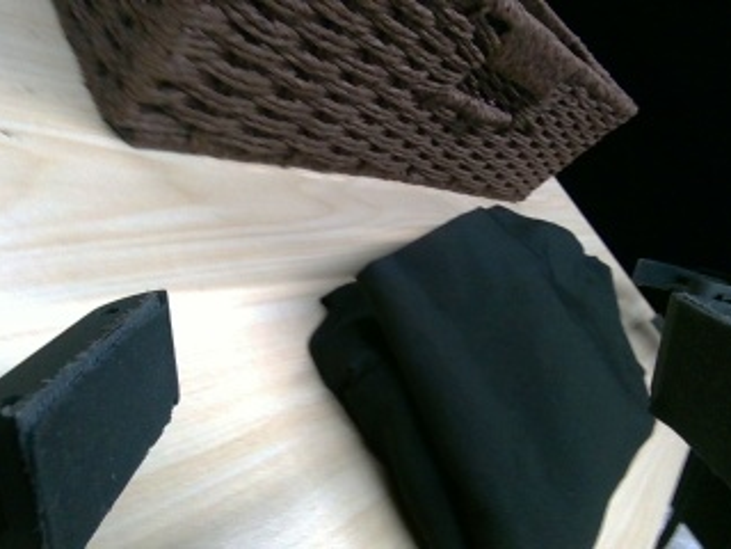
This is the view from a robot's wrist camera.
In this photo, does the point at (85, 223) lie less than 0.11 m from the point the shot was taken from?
Nope.
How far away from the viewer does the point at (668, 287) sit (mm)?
463
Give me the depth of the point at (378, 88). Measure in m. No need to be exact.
0.23
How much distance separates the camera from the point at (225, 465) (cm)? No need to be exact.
14
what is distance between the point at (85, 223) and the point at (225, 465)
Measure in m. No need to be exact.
0.09
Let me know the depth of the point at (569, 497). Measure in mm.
185
